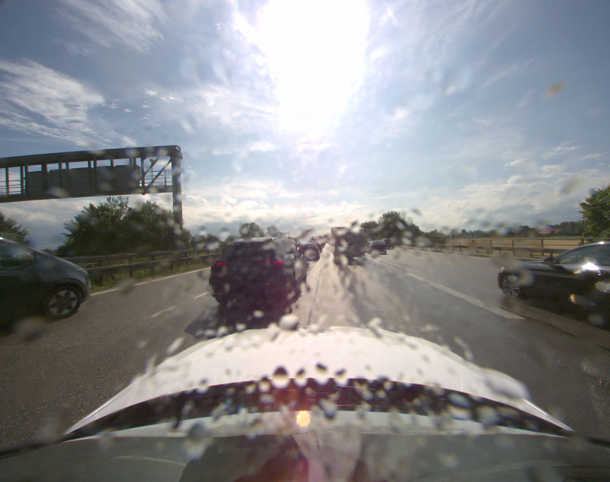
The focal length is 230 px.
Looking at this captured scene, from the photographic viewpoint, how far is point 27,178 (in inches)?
613

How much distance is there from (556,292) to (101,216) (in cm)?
4884

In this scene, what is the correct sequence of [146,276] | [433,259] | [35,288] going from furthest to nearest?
[433,259] → [146,276] → [35,288]

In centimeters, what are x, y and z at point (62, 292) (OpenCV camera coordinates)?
(-515, 109, 476)

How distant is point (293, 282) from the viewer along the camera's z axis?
5794 mm

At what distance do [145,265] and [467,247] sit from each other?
2480 centimetres

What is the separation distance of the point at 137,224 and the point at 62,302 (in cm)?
4193

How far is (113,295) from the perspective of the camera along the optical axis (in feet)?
23.3

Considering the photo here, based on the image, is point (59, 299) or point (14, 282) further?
point (59, 299)

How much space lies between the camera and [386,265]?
12.8 m

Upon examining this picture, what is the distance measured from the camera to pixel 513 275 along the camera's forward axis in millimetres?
5430

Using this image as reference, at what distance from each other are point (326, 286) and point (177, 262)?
9546 millimetres

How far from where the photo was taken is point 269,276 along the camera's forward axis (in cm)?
466

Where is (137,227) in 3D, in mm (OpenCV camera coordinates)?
(-30830, -2168, 41054)

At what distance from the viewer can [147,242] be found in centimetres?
4598

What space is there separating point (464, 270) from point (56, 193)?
24980 mm

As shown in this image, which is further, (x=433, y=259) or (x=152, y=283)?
(x=433, y=259)

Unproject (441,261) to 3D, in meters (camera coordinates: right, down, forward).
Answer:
(8.35, 1.36, 14.45)

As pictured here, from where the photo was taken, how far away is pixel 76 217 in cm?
3375

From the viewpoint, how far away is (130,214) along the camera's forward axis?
3833cm

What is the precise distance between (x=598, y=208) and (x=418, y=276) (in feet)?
62.8

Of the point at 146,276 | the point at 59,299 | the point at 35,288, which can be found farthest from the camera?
the point at 146,276
